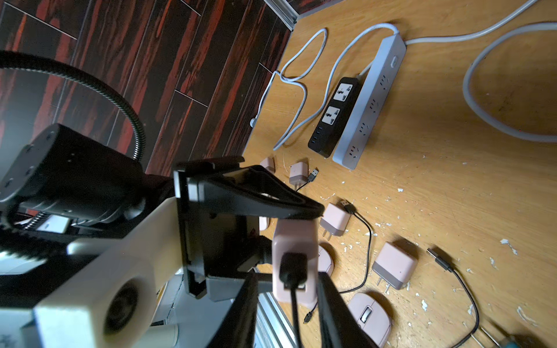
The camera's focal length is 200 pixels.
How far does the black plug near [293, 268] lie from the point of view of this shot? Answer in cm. The black plug near [293, 268] sits about 10.3 centimeters away.
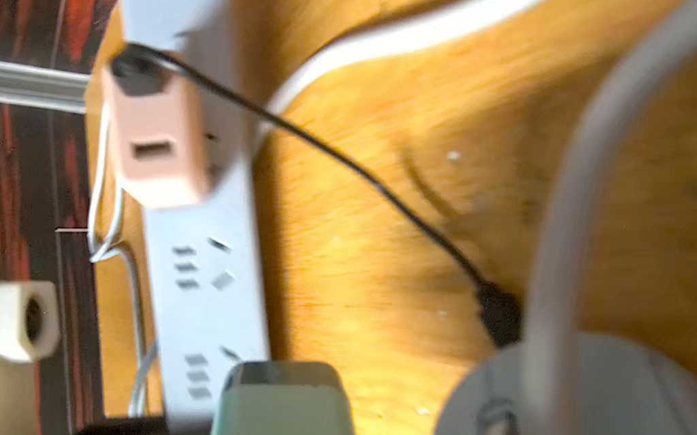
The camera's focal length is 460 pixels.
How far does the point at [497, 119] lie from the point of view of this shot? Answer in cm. The point at [497, 119] sits about 12.0 centimeters away.
